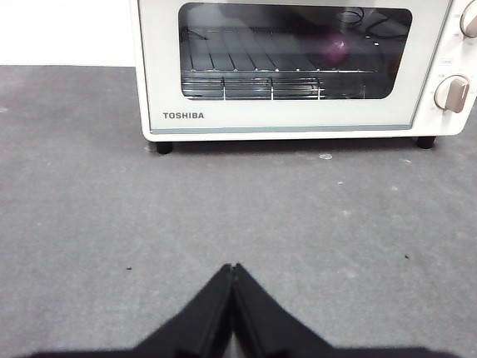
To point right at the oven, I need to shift 59 millimeters right and 63 millimeters up.
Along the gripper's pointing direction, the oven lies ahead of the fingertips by 297 millimeters.
